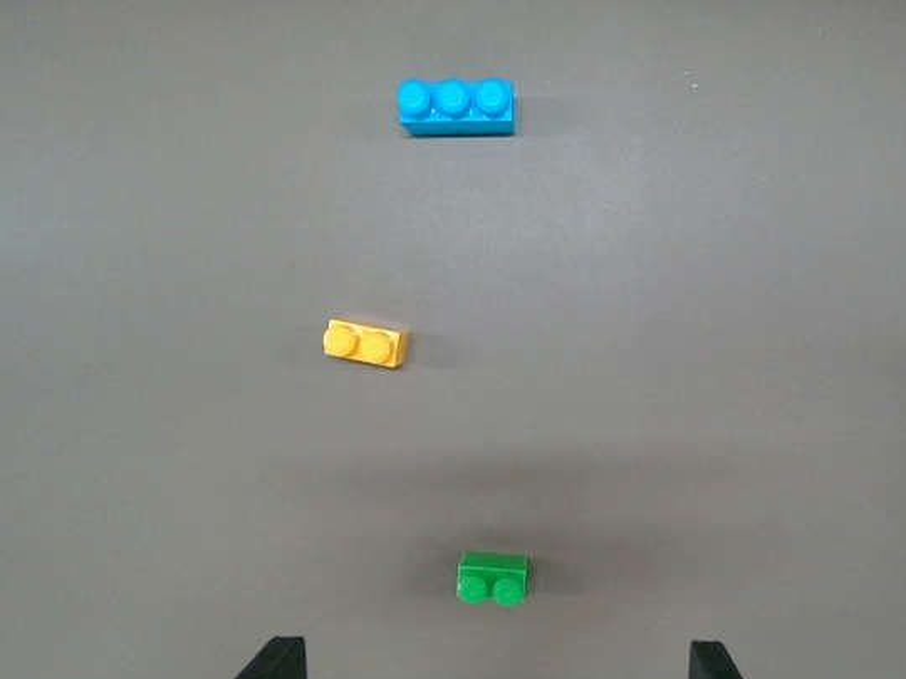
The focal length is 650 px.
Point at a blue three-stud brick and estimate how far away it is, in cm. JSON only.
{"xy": [455, 106], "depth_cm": 52.5}
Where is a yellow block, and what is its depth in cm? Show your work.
Position in the image: (366, 342)
Opposite edges: (324, 336), (407, 351)
Span in the image = √((407 − 324)² + (351 − 336)²) = 84 px
Real span ≈ 7.1 cm
Distance from the camera = focal length × real span ÷ span in the image = 650 × 7.1 ÷ 84 = 54.9 cm
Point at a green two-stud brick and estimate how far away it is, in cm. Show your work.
Position in the image: (494, 579)
Opposite edges: (456, 577), (527, 580)
Span in the image = √((527 − 456)² + (580 − 577)²) = 71 px
Real span ≈ 6.4 cm
Distance from the camera = focal length × real span ÷ span in the image = 650 × 6.4 ÷ 71 = 58.6 cm
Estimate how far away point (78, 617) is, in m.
0.65
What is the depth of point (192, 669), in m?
0.66
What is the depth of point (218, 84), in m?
0.57
